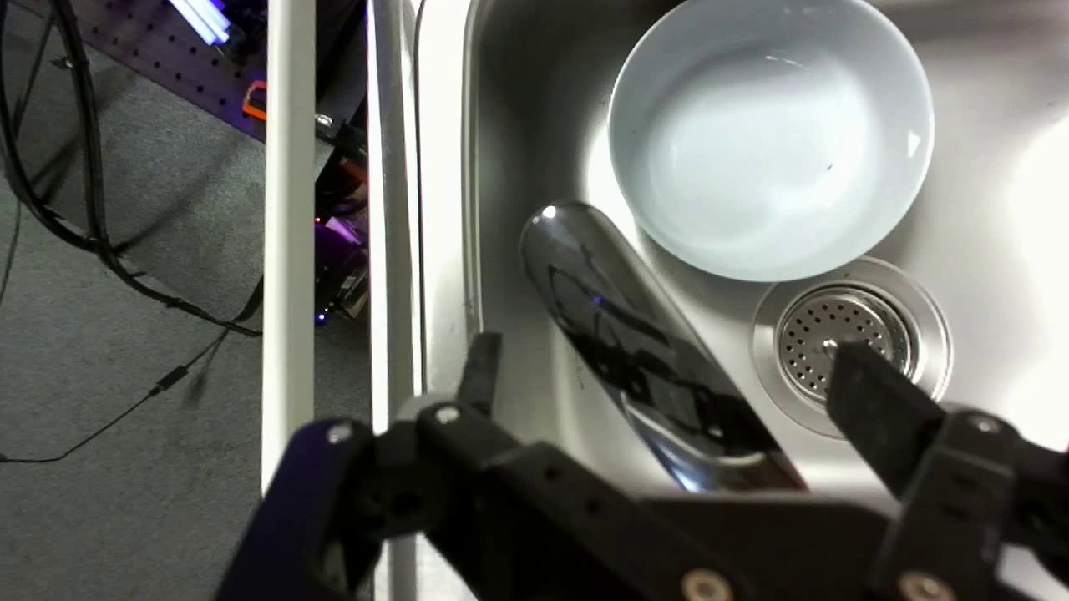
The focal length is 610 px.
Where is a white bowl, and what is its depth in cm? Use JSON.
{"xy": [772, 159], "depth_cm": 40.9}
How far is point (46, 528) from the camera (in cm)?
143.1
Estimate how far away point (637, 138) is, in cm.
40.7
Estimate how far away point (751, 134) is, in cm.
41.2
